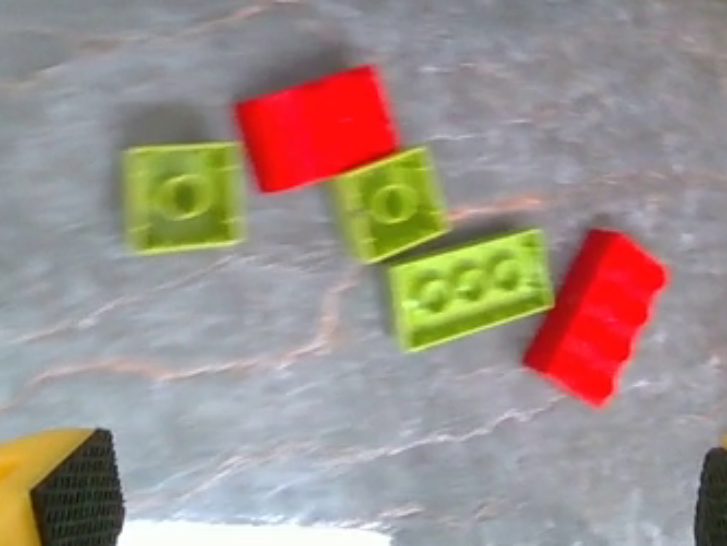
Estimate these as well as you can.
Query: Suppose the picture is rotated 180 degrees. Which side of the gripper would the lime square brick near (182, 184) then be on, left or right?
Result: right
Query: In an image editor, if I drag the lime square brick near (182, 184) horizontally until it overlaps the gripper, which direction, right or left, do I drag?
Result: right
